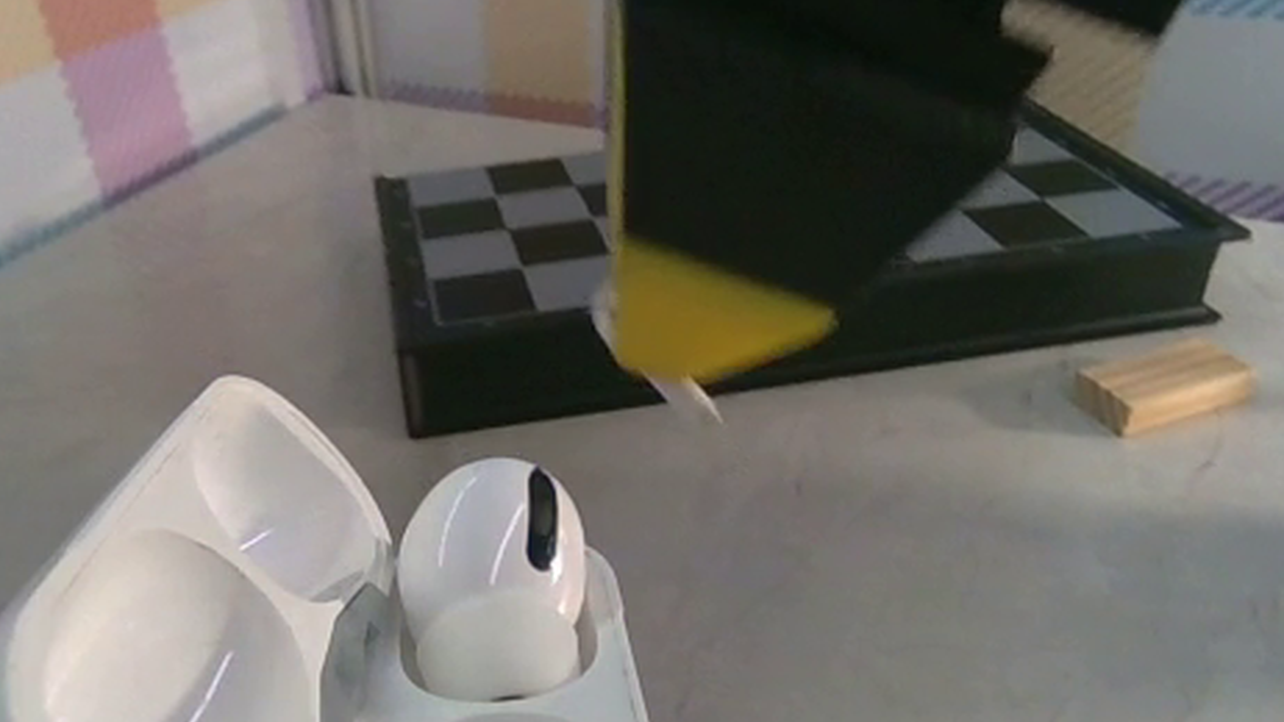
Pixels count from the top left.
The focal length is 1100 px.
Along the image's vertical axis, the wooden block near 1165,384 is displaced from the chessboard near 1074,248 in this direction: down.
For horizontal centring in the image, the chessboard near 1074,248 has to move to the left.
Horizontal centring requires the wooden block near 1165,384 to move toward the left.
